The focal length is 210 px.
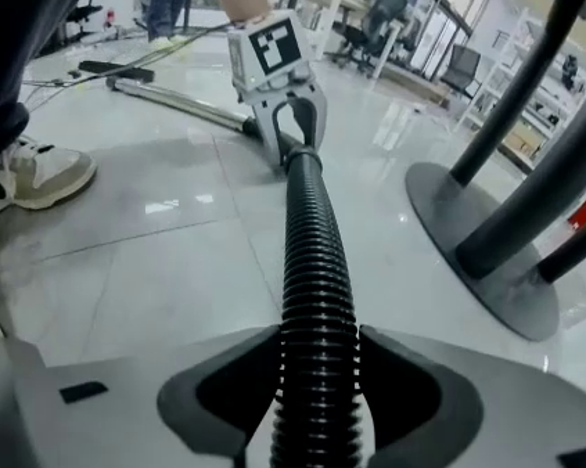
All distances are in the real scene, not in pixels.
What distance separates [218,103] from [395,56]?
562.4 cm

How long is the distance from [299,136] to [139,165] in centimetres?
31.7

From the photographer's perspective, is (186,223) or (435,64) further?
(435,64)

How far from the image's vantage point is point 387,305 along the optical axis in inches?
8.90

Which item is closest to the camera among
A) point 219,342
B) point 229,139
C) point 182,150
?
point 219,342

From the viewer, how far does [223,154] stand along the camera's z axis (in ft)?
1.12

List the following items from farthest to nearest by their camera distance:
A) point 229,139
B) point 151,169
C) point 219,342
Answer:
point 229,139 > point 151,169 > point 219,342

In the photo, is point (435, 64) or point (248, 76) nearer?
point (248, 76)

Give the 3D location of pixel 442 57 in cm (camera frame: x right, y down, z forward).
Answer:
(368.3, -456.4, 351.7)

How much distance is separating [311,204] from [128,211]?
0.769 feet

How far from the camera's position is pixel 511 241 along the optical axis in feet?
0.70

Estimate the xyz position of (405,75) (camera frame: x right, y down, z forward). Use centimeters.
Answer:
(185.8, -275.3, 274.0)

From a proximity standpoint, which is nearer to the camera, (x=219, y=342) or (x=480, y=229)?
(x=219, y=342)

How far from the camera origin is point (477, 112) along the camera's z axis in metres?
2.12

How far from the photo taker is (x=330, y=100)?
2.412 feet

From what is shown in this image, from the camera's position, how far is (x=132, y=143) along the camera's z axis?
0.31 m

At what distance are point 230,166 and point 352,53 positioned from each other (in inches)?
102.78

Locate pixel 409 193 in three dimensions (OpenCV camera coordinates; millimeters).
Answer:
(247, -87, 399)

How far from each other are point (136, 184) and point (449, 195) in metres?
0.65

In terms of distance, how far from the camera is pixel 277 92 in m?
0.24

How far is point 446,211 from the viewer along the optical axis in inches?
15.39

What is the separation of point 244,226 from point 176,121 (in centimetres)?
31.8

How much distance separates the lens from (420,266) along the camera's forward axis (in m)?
0.28
